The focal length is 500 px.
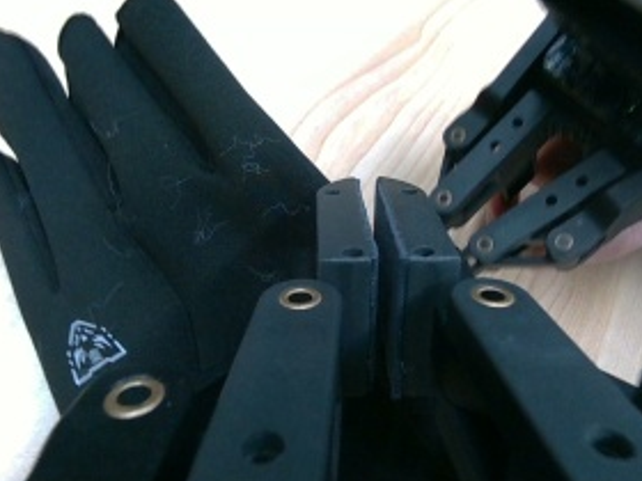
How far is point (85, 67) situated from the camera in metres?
0.21

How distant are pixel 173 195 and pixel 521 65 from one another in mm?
133

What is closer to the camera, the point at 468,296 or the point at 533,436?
the point at 533,436

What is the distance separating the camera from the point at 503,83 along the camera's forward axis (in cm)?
16.0

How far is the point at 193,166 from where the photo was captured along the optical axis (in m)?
0.20

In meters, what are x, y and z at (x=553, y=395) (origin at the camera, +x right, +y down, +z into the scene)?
(0.027, 0.018, 0.057)

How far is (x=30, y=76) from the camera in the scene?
199 millimetres

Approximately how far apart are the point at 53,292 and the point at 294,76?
15.0 cm

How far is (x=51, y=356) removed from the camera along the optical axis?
142mm

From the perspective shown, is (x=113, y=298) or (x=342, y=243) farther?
(x=113, y=298)

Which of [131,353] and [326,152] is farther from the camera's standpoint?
[326,152]

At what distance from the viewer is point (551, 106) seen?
0.503 ft

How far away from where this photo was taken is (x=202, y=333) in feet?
0.56

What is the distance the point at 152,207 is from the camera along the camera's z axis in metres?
0.19

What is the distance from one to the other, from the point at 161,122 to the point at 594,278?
21.0 cm

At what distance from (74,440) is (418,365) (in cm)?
5.7

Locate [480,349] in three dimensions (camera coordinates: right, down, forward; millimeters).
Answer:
(22, 15, 67)
